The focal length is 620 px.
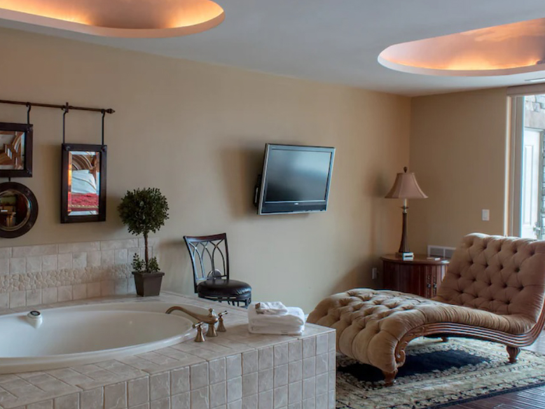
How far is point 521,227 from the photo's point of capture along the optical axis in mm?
6145

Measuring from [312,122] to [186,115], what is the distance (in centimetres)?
147

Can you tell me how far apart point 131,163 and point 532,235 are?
4.00m

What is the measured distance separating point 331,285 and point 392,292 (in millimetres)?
1243

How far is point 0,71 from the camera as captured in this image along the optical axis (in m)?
3.96

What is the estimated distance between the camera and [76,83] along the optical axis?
4324mm

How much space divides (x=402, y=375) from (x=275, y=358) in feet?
4.97

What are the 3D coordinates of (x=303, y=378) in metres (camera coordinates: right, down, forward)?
(0.17, 0.93, 3.32)

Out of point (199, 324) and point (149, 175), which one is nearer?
point (199, 324)

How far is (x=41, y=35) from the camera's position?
4.12 metres

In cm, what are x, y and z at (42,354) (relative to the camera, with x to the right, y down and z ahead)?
(-137, 89, 369)

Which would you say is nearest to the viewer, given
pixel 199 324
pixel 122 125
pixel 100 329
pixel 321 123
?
pixel 199 324

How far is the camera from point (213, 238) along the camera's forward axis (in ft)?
16.7

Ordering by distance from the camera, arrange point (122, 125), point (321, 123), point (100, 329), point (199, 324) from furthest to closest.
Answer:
point (321, 123)
point (122, 125)
point (100, 329)
point (199, 324)

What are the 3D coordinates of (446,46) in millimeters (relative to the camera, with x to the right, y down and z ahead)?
(1618, -1465, 5777)

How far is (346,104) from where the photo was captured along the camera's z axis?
6.31 metres

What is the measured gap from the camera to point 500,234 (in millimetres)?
6170

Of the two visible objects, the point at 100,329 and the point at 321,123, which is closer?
the point at 100,329

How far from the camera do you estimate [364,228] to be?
6606 mm

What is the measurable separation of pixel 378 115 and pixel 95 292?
363cm

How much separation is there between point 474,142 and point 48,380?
16.6ft

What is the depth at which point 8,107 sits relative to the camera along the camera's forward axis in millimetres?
4008

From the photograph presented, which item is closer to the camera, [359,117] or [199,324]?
[199,324]
